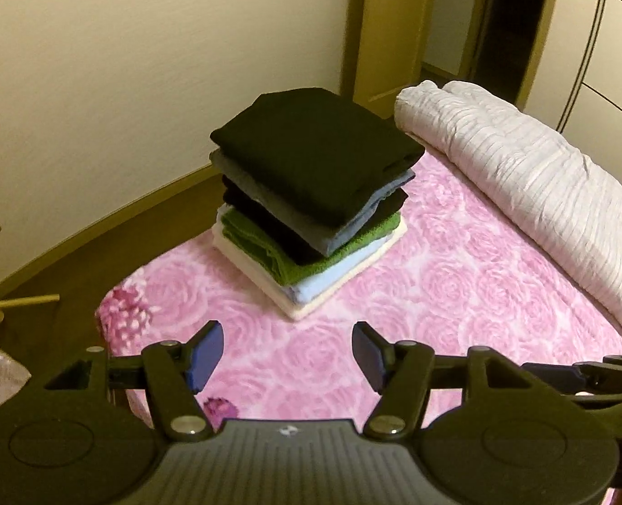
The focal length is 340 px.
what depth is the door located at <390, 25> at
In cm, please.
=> Close to 157.0 cm.
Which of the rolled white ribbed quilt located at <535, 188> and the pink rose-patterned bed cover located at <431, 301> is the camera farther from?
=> The rolled white ribbed quilt is the farther one.
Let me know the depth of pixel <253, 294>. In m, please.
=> Maybe 0.589 m.
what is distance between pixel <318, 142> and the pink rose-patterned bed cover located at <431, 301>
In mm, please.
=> Just about 373 mm.
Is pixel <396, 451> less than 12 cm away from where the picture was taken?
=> yes
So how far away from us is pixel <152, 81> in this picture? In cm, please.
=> Roughly 111.2 cm from the viewpoint.
